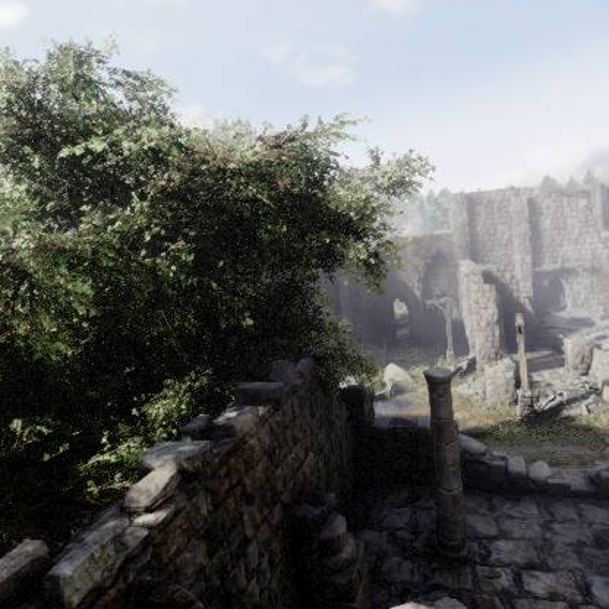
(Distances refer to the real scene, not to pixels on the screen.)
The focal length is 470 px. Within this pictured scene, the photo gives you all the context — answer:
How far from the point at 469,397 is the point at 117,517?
76.3 feet

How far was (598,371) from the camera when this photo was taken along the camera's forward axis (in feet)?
79.3

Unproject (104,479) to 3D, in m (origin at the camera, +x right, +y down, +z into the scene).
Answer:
(-2.88, 2.47, 7.30)

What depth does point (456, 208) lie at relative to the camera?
4116cm

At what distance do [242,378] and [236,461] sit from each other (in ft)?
10.3

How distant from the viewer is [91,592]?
13.2ft

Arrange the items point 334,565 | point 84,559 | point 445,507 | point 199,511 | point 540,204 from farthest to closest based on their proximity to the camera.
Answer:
point 540,204 → point 445,507 → point 334,565 → point 199,511 → point 84,559

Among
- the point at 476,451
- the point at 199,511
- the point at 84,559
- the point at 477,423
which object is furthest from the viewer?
the point at 477,423

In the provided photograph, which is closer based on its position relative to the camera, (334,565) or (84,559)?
(84,559)

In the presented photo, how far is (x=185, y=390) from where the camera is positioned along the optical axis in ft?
27.8

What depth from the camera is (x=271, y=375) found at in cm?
897

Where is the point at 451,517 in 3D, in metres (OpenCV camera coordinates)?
(3.17, 4.46, 10.68)

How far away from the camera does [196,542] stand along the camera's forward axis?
554 cm

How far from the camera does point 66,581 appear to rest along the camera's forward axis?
3853 millimetres

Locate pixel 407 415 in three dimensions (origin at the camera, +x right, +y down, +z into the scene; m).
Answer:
(5.19, 5.32, 24.16)

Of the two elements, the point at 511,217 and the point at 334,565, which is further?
the point at 511,217

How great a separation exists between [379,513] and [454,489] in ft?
9.00

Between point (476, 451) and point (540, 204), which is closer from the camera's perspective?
point (476, 451)

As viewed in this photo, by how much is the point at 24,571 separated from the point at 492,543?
10.1m

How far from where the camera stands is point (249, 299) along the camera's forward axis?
407 inches

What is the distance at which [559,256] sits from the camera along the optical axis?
1572 inches

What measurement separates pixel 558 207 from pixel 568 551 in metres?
35.7

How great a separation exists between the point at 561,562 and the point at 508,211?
3532 centimetres
